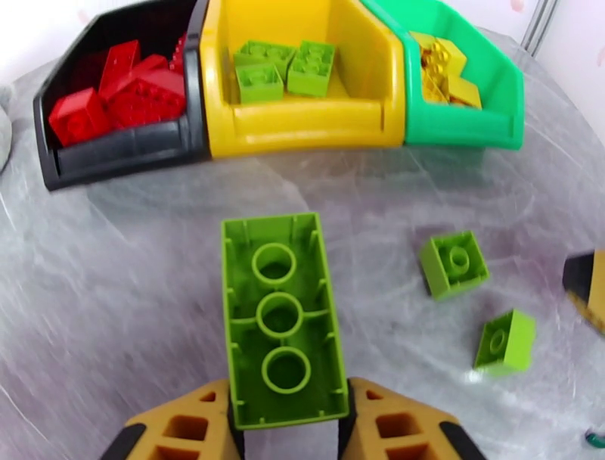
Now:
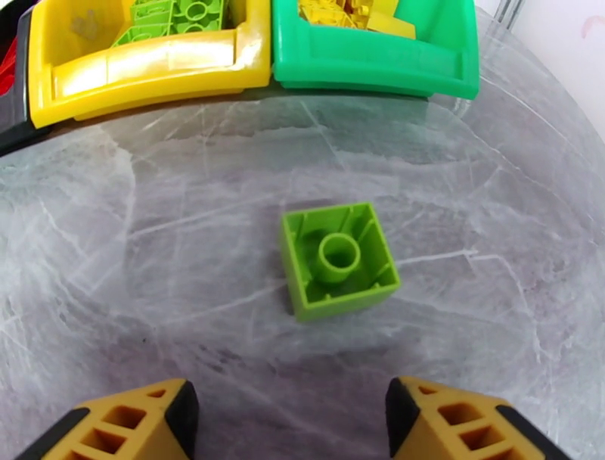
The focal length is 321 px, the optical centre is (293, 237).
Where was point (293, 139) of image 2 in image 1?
[410, 182]
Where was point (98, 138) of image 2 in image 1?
[259, 168]
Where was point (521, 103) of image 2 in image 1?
[547, 139]
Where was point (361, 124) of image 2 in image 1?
[448, 170]
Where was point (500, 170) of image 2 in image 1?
[533, 200]
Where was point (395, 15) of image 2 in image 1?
[461, 75]
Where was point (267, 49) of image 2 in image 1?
[403, 122]
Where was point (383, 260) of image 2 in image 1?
[479, 262]
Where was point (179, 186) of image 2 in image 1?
[344, 214]
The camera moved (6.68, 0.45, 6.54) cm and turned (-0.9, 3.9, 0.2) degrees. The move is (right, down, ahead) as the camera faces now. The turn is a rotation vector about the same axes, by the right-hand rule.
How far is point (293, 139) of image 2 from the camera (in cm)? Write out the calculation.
Same point in image 1: (410, 182)
Lens distortion: too large to triangulate
Depth ≈ 14.7 cm
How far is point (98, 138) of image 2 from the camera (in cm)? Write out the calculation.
Same point in image 1: (259, 168)
Lens distortion: too large to triangulate
Depth ≈ 13.8 cm
